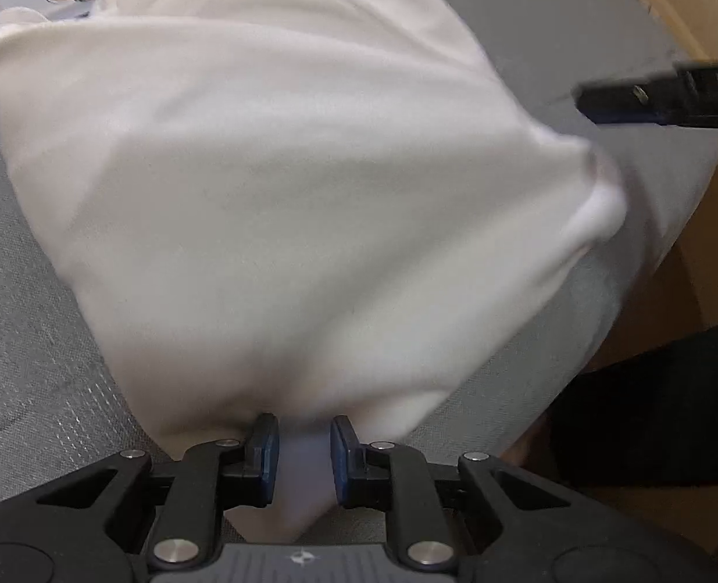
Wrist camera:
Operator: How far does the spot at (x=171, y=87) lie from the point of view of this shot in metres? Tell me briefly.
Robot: Around 0.144 m.
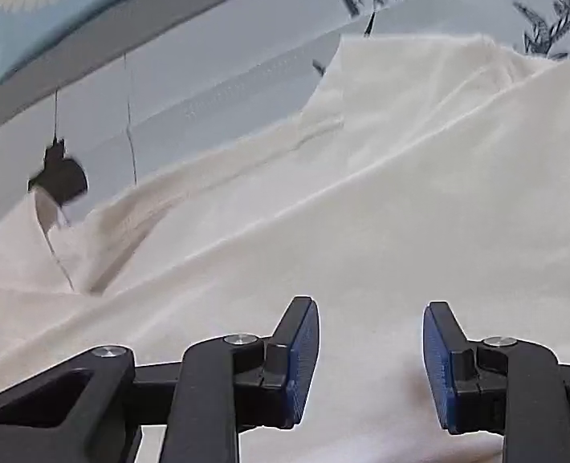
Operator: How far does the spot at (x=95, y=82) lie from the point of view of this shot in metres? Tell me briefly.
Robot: Around 0.437 m.
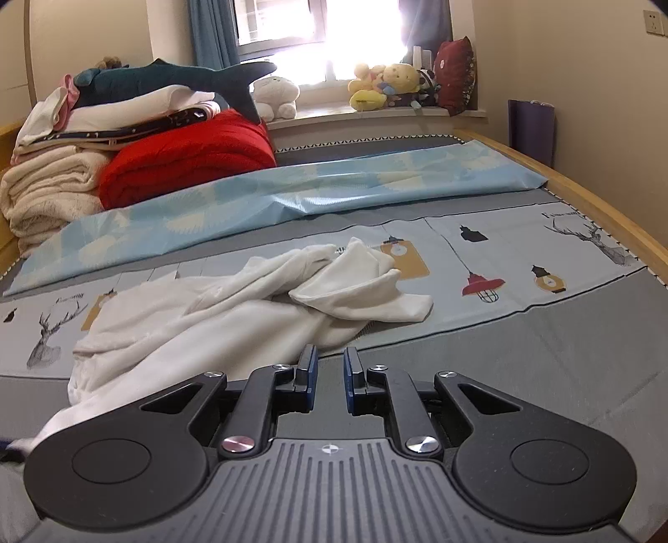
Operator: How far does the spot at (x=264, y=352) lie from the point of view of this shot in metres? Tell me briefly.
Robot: Around 0.381 m.
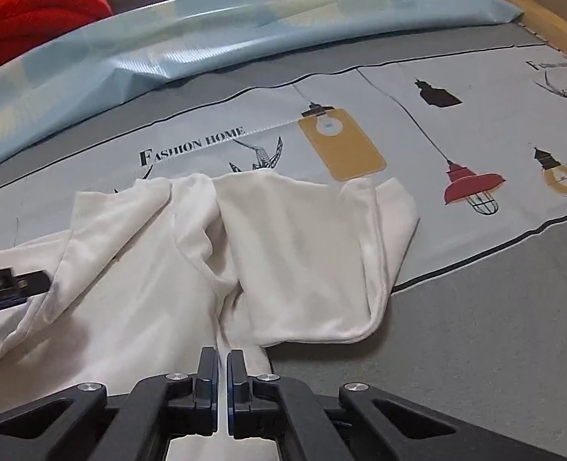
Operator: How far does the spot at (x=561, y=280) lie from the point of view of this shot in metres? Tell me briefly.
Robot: Around 0.297 m.
